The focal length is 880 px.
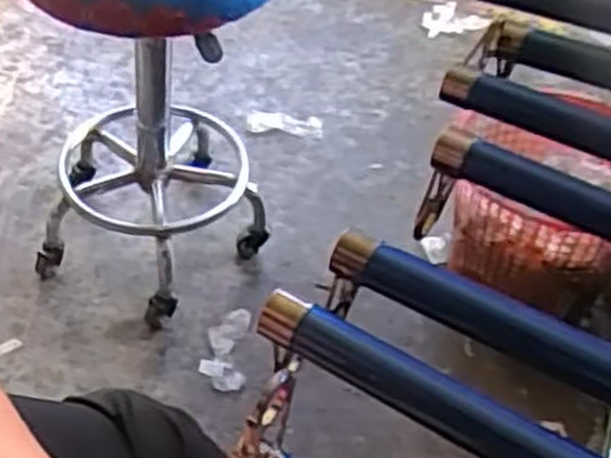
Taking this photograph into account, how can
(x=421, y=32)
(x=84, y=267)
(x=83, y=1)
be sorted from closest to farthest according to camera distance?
(x=83, y=1) < (x=84, y=267) < (x=421, y=32)

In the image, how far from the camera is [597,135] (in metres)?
0.318

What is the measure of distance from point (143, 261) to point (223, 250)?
5.15 inches

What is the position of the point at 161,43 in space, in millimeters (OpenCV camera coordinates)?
(-197, -252, 1168)

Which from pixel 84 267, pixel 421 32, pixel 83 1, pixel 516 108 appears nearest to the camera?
pixel 516 108

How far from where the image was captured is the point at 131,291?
132.6 cm

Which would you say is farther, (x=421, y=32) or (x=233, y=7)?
(x=421, y=32)

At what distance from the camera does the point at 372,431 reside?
1.197m

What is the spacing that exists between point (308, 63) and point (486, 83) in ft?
4.949

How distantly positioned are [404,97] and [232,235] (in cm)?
50.9

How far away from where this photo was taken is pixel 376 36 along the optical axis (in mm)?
1889

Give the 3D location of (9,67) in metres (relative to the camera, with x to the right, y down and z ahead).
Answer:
(-0.608, -0.333, 1.715)

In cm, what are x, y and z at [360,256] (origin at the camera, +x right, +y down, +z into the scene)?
(1.5, 0.8, 26.4)

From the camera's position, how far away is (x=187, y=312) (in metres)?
1.332

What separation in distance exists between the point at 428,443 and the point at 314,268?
32.5 cm

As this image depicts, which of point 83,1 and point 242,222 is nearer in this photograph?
point 83,1

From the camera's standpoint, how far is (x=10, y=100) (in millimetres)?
1628

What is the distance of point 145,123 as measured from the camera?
1369 mm

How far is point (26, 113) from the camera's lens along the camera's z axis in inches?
63.02

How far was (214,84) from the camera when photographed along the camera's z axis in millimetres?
1719

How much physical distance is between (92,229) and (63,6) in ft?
1.740

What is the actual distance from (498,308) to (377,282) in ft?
0.113
